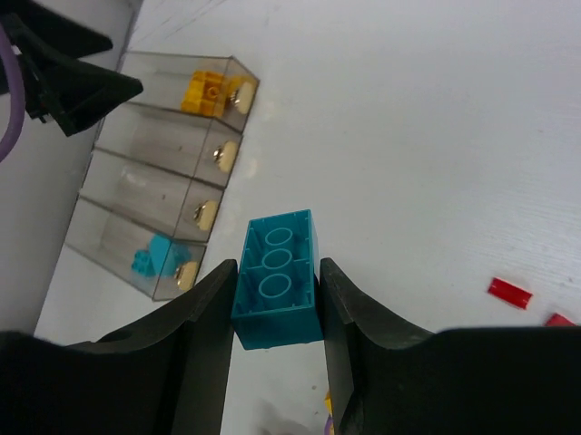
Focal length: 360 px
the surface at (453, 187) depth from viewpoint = 36.2 centimeters
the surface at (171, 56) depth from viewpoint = 50.9 centimeters
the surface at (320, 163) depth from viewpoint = 43.4 centimeters
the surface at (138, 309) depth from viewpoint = 54.0 centimeters
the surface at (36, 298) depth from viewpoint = 71.9 centimeters
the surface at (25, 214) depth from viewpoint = 66.0 centimeters
